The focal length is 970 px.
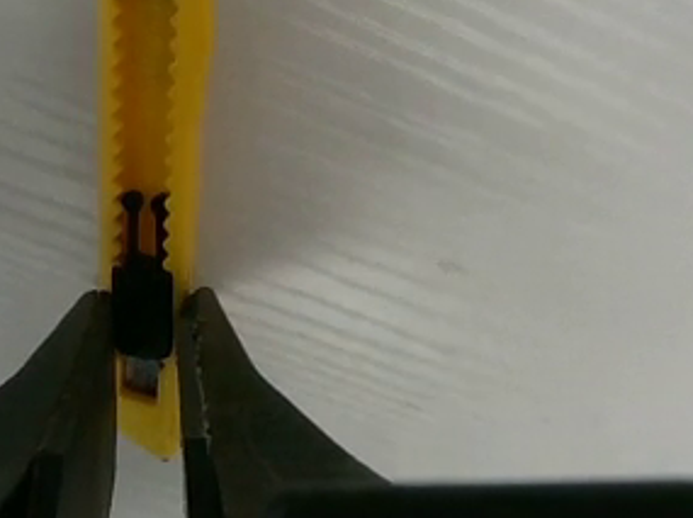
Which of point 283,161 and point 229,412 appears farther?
point 283,161

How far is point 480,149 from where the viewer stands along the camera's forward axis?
0.473ft

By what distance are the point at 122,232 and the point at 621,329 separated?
8.0 cm

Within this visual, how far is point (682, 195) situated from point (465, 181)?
0.031 metres

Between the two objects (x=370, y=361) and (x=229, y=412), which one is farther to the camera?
(x=370, y=361)

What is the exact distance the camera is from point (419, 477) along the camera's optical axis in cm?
17.7

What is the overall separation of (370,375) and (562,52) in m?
0.061

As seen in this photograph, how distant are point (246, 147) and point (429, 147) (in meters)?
0.027

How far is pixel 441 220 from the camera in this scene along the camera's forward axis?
15.0 centimetres

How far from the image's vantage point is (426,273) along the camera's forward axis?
155mm

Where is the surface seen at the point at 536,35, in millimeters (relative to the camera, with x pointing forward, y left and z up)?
(135, -26, 31)

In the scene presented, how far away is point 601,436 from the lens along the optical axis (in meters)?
0.173

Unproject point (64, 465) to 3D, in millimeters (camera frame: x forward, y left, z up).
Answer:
(79, 23, -17)

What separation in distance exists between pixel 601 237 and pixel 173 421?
2.85 inches

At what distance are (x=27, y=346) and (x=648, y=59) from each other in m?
0.106

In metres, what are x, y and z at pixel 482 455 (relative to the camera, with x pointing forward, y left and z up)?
(0.175, -0.023, -0.034)

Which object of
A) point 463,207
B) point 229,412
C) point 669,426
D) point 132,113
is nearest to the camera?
point 229,412

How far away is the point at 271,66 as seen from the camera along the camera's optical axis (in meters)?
0.136

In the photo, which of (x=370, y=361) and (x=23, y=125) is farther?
(x=370, y=361)

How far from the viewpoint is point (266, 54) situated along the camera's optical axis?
0.135 m

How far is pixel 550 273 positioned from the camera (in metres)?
0.156

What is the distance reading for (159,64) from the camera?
12.5 cm

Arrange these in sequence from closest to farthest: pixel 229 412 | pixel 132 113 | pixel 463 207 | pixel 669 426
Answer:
pixel 229 412 → pixel 132 113 → pixel 463 207 → pixel 669 426
